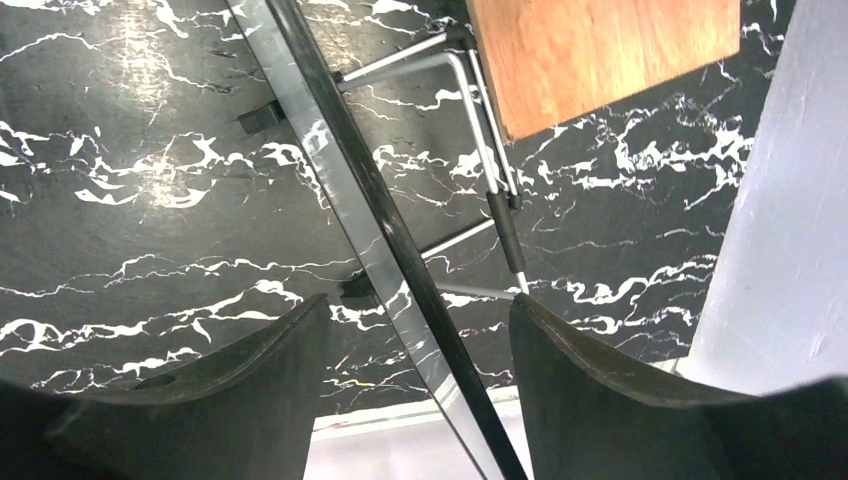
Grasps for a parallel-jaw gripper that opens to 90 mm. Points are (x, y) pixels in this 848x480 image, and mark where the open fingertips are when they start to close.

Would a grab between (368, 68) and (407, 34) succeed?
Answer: No

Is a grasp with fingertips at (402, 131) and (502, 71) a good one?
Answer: No

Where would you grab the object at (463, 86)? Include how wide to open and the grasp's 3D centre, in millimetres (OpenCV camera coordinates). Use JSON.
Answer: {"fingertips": [[431, 40], [472, 155]], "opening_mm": 86, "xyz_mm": [20, -103, 313]}

